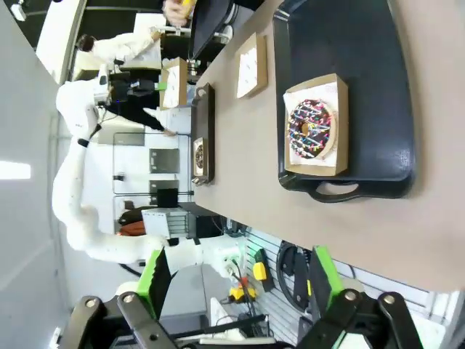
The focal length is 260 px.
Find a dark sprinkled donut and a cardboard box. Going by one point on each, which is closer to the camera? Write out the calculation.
Dark sprinkled donut: pixel (309, 120), depth: about 38.2 cm
Cardboard box: pixel (173, 97), depth: about 72.9 cm
Comparison: 38.2 < 72.9
Closer: dark sprinkled donut
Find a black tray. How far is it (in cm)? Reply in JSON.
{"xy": [344, 38], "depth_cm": 34.4}
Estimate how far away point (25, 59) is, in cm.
212.0
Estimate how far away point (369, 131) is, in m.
0.322
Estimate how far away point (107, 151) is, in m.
4.094
